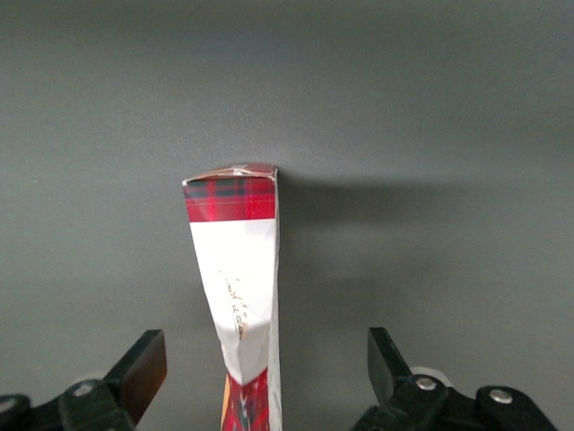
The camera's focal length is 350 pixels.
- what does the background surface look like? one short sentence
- It's a plain grey surface.
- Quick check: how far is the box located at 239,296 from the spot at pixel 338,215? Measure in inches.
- 4.6 inches
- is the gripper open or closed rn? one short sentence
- The gripper is open.
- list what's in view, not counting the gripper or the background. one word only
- Box
